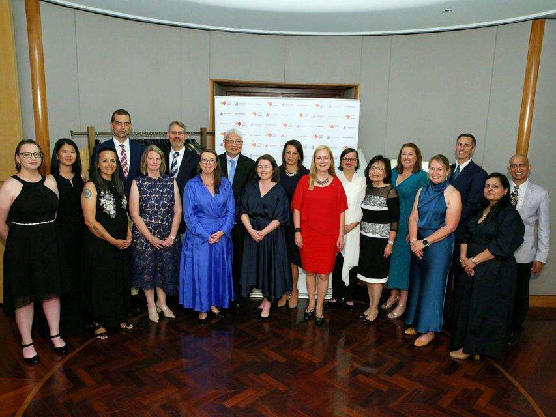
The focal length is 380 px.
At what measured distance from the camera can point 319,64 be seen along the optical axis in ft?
17.6

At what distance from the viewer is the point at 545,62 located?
166 inches

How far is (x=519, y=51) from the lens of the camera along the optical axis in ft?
14.4

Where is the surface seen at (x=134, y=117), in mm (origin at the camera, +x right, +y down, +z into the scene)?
(-1907, -1210, 5113)

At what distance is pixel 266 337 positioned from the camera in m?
3.44

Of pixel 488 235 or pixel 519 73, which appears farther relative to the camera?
pixel 519 73

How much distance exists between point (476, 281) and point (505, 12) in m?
3.09

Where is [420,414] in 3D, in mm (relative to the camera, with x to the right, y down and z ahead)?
(932, 1342, 2470)

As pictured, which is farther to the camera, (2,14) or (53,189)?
(2,14)

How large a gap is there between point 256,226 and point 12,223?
1940mm

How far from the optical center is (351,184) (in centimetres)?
372

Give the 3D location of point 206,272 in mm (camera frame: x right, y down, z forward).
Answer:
(-661, 587, 3535)

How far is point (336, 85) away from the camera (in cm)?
542

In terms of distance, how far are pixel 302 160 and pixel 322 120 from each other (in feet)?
3.34

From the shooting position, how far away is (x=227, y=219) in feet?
11.8

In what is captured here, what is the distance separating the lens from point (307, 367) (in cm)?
298

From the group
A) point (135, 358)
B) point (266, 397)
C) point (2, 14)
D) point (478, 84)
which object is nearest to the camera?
point (266, 397)

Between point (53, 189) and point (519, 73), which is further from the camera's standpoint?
point (519, 73)

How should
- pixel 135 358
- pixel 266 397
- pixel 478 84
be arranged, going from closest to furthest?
pixel 266 397
pixel 135 358
pixel 478 84

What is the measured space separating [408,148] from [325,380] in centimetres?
216

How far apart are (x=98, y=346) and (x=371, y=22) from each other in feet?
15.1

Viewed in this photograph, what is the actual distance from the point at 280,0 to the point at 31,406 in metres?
4.23

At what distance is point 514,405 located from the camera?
2583mm
